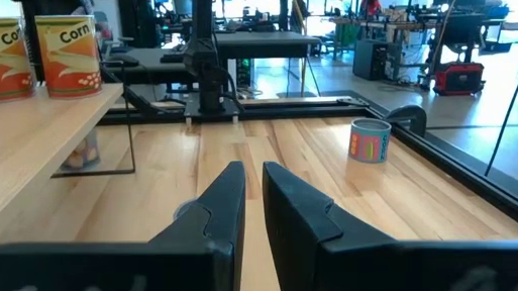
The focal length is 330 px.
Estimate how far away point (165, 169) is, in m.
0.543
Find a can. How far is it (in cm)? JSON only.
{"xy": [65, 30], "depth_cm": 38.1}
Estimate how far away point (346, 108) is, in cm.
80.0
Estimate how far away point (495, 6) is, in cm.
402.1
